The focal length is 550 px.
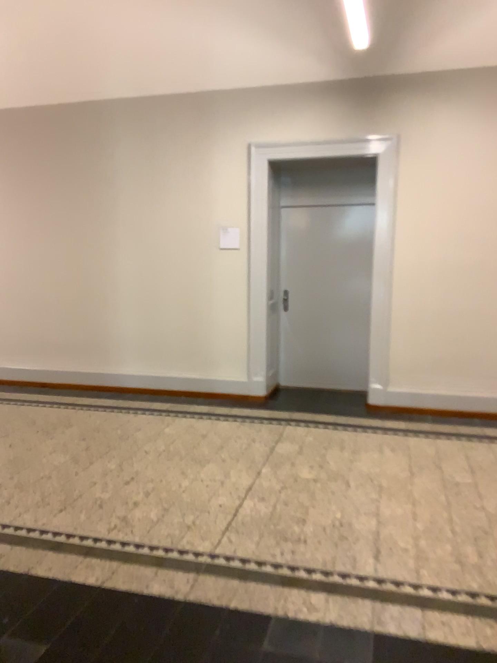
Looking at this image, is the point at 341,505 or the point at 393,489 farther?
the point at 393,489

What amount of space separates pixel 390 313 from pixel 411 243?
2.14 feet

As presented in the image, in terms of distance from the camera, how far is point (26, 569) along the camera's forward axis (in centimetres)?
262

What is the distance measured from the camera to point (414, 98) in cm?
484

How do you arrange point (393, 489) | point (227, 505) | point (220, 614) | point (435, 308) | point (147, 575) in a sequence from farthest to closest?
1. point (435, 308)
2. point (393, 489)
3. point (227, 505)
4. point (147, 575)
5. point (220, 614)

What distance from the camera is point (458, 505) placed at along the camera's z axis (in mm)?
3291

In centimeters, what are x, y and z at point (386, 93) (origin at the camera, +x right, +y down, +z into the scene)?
(126, -210, 498)

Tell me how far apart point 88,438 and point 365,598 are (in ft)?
8.99

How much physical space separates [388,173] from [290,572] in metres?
3.57

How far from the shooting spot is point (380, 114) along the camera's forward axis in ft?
16.2

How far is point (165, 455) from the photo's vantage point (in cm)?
406

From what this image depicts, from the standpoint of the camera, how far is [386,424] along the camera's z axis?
4809 millimetres

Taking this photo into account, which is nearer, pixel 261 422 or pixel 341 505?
pixel 341 505

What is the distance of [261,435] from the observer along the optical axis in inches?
179

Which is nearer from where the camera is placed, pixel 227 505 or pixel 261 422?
pixel 227 505

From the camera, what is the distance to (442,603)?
2383 mm

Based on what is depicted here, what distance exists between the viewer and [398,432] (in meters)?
4.61

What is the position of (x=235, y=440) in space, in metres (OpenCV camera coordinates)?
(-0.10, 0.94, 4.41)

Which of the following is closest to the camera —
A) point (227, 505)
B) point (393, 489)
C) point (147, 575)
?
point (147, 575)

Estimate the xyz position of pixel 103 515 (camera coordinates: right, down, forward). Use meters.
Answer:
(-0.83, 1.10, 3.15)

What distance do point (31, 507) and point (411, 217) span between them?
150 inches

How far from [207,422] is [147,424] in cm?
53

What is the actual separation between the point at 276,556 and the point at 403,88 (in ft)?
13.5
